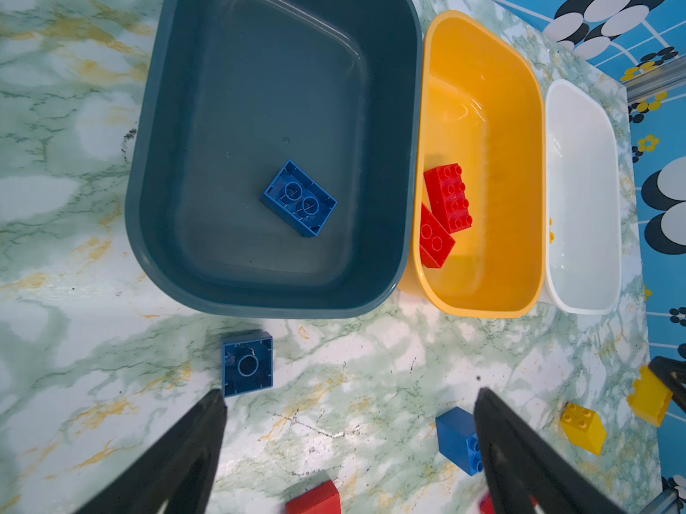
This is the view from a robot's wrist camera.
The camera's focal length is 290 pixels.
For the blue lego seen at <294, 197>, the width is 0.035 m.
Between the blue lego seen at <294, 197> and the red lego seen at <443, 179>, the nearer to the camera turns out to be the blue lego.
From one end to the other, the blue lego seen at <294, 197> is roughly 0.049 m.
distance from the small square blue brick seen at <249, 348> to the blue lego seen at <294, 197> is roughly 0.107 m
